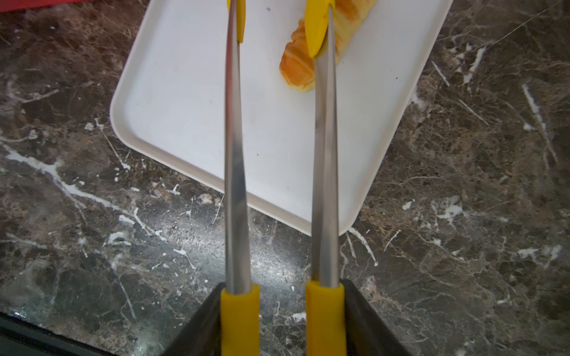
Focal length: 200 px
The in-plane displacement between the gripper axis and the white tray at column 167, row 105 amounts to 126 millimeters left and 57 millimeters up.
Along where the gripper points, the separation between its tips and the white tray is 156 millimeters.
